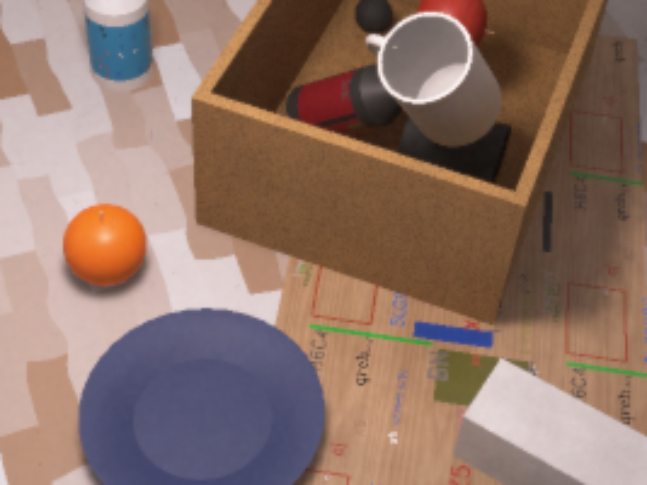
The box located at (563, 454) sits 98.1 cm from the camera.
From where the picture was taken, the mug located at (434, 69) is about 115.4 cm away.
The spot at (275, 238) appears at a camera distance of 116.3 cm.
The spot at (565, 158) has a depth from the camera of 127.2 cm.
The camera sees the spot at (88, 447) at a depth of 101.8 cm.
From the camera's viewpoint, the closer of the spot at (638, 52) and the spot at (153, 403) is the spot at (153, 403).
